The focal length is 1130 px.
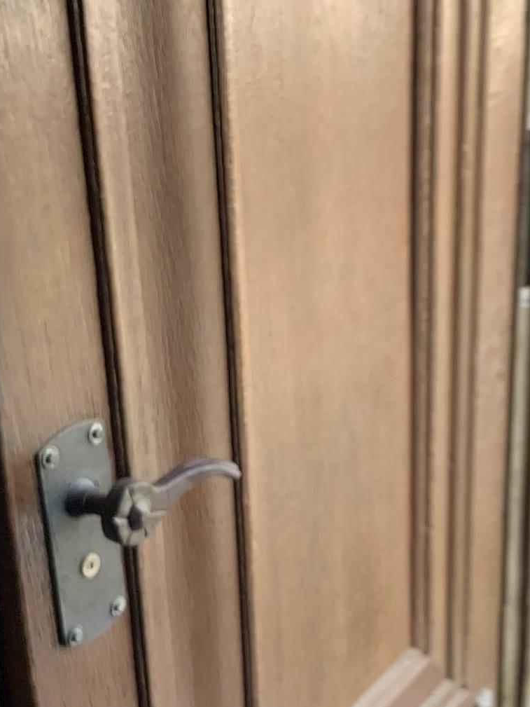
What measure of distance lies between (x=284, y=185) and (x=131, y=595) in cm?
46

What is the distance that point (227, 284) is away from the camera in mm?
1131

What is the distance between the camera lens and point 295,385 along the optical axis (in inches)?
51.2

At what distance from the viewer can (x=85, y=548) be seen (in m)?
1.02

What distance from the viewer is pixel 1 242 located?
0.90 meters

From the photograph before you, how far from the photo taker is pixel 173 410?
3.75ft

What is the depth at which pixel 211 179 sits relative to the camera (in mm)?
1088

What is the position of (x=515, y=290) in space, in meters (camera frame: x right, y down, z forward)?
(0.41, -0.10, 1.84)

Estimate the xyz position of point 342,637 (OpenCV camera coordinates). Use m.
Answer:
(0.10, 0.38, 1.50)

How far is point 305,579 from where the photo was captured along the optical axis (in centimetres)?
139

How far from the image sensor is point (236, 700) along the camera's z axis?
1.29m

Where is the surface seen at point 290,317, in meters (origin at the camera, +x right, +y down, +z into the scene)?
(0.03, -0.04, 1.27)

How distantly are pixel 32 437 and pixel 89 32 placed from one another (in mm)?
335

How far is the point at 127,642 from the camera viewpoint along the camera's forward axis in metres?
1.10
